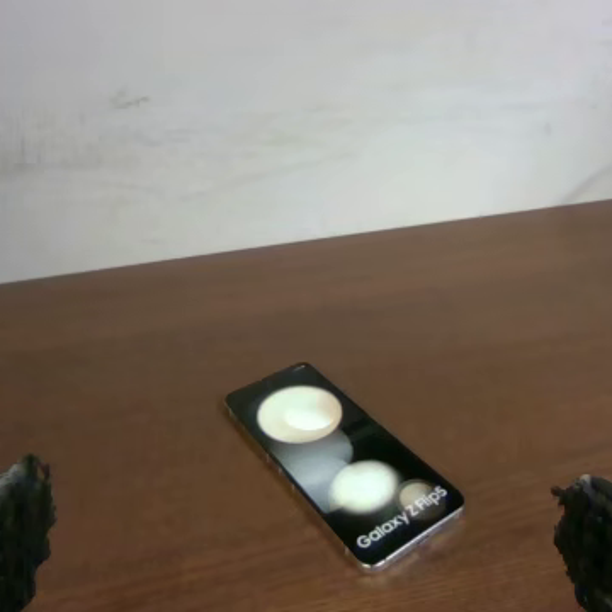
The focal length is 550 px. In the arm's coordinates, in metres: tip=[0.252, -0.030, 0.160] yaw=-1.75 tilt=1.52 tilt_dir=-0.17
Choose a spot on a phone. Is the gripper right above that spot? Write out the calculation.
Phone: at (371, 487)
Going straight down, the gripper lands: below the image
Error right in the image: about 0.018 m
Error up in the image: about 0.156 m
Image right, in the arm's axes = (cos(yaw), sin(yaw)) = (cos(-1.75), sin(-1.75)) = (-0.178, -0.984)
Image up, in the arm's axes = (-sin(yaw), cos(yaw)) = (0.984, -0.178)
Move = error right * image right + error up * image up = 0.018 * (-0.178, -0.984) + 0.156 * (0.984, -0.178) = (0.150, -0.045) m
Target = tip + move = (0.252, -0.030) + (0.150, -0.045) = (0.402, -0.075) m
Distance to move = sqrt(0.150^2 + (-0.045)^2) = 0.157 m
Lined up (within 0.02 m)? 0.157 >= 0.02, so no
